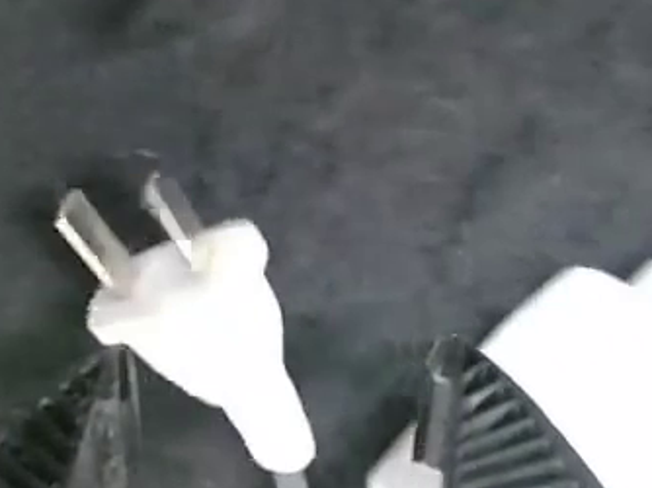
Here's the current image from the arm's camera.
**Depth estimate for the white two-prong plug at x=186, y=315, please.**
Around 114 millimeters

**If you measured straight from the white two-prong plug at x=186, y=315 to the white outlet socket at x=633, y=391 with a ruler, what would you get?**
Around 65 millimeters

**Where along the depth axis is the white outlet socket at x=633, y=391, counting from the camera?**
Around 133 millimeters

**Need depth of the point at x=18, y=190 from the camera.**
Around 112 millimeters

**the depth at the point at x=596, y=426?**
Around 132 millimeters

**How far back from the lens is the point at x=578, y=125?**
Around 132 millimeters

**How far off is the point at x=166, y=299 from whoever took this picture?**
Around 115 millimeters

